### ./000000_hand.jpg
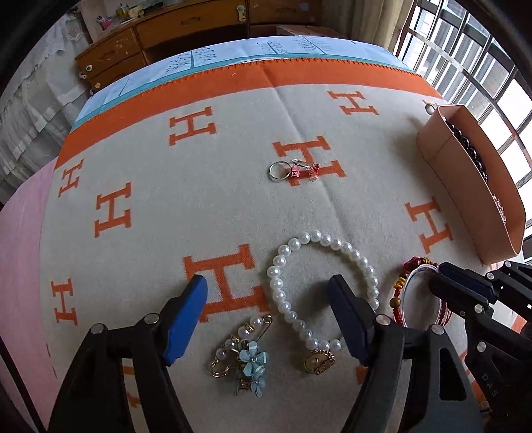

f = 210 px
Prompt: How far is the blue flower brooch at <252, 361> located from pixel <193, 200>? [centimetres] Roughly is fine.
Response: 11 centimeters

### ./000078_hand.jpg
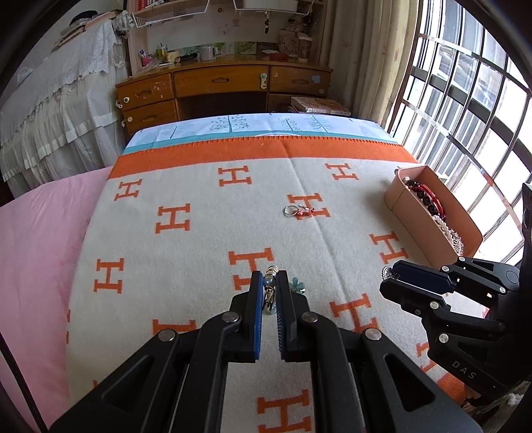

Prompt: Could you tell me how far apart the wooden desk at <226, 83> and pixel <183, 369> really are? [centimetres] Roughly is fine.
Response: 113 centimeters

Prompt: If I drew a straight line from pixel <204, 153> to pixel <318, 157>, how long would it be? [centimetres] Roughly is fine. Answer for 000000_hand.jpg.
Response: 9 centimeters

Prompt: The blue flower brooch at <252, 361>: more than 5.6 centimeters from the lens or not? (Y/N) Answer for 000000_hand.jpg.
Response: Y

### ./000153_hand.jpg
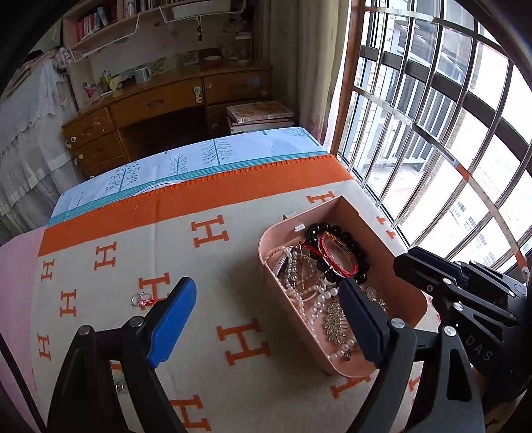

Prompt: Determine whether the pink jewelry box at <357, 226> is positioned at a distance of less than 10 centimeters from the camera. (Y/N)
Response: N

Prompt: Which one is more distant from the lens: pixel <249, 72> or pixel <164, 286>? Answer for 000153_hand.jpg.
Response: Pixel <249, 72>

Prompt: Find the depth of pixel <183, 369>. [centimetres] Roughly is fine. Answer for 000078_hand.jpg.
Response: 6 centimeters

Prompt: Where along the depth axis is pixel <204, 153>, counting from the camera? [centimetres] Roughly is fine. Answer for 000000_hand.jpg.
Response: 16 centimeters

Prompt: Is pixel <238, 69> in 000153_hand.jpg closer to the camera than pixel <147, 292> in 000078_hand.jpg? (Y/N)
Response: N

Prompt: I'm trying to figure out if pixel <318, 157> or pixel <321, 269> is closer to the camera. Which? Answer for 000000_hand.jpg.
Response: Pixel <321, 269>

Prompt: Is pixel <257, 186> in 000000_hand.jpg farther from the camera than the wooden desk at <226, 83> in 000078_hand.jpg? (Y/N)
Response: N

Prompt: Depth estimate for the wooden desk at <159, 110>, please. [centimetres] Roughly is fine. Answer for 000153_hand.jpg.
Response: 80 centimeters

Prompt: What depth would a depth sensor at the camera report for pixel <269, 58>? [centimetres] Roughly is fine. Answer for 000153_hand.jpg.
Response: 82 centimeters

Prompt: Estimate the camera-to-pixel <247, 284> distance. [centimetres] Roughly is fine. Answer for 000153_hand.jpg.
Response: 23 centimeters

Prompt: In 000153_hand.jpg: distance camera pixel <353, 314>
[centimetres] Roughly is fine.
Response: 9 centimeters

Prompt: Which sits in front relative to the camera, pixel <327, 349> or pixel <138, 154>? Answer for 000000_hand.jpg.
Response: Pixel <327, 349>

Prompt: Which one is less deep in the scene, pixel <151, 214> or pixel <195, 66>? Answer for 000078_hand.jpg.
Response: Pixel <151, 214>

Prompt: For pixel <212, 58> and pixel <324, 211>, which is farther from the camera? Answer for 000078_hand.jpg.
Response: Pixel <212, 58>

